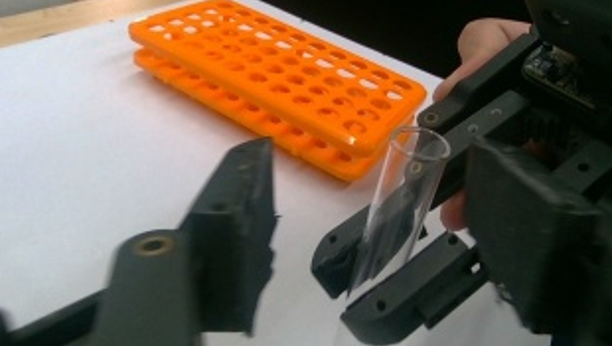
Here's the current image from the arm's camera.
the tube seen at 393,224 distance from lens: 11 cm.
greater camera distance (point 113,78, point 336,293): Point 113,78.
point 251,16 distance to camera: 42 cm.
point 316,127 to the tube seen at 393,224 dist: 20 cm.
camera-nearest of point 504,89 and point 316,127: Point 504,89.
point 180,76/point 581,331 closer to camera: Point 581,331.
